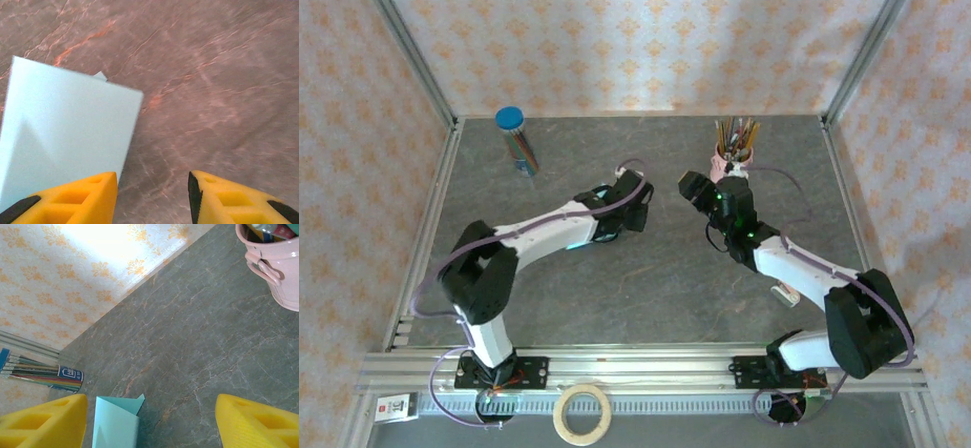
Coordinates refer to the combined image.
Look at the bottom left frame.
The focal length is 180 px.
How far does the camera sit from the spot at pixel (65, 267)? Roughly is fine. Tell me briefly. Depth: 48 cm.
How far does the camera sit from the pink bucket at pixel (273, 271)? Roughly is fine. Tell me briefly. Depth: 17 cm.
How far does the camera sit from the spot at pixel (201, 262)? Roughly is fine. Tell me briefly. Depth: 36 cm.
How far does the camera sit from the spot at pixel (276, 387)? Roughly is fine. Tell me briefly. Depth: 20 cm.
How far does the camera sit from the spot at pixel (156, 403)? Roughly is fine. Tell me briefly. Depth: 30 cm.
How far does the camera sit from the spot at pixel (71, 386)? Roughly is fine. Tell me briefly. Depth: 50 cm.
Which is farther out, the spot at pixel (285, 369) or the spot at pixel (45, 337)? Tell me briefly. The spot at pixel (45, 337), I'd say.
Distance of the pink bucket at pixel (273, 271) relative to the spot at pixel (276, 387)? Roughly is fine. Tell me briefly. 12 cm
